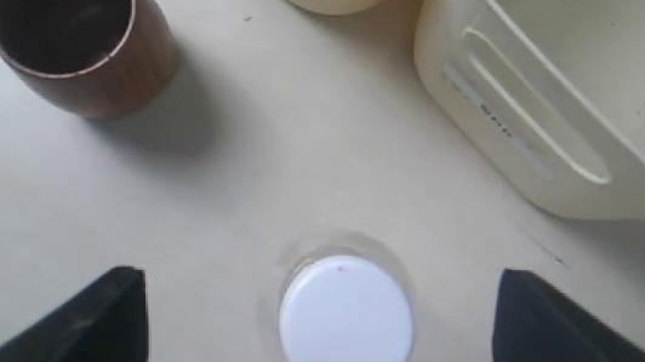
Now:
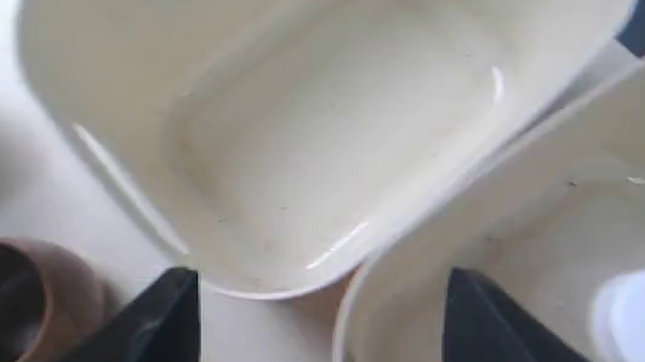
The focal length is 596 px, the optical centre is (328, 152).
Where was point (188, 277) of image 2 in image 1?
on the gripper
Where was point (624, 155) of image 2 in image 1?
out of view
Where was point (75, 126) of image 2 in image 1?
out of view
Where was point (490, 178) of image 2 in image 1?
out of view
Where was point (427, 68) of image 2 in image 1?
out of view
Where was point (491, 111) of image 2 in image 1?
out of view
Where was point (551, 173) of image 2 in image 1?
out of view
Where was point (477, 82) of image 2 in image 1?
out of view
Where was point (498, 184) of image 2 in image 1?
out of view
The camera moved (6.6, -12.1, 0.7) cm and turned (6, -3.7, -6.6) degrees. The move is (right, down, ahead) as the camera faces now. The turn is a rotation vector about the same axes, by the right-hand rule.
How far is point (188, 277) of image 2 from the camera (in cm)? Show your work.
Match in image 1: it moves with the camera, so can't triangulate
Depth ≈ 10.9 cm
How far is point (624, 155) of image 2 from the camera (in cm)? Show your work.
Match in image 1: out of view, so can't triangulate
Depth ≈ 35.7 cm
